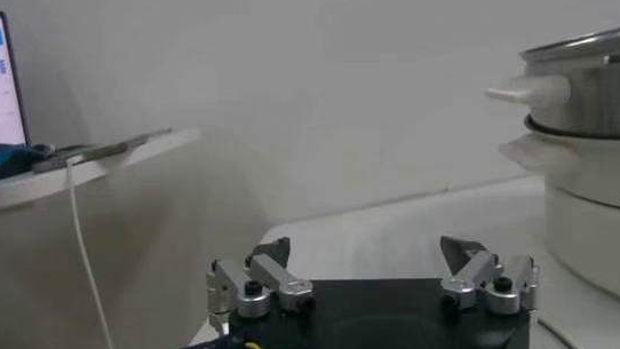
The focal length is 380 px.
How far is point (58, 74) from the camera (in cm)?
70.6
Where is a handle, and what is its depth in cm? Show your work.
Location: (538, 90)
Edges: (486, 91), (570, 91)
Size in the image = 570 − 486 = 84 px
Real size ≈ 7.0 cm
Depth = focal length × real size / size in the image = 380 × 7.0 / 84 = 31.7 cm
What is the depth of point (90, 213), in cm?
75.6
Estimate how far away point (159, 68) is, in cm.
68.4
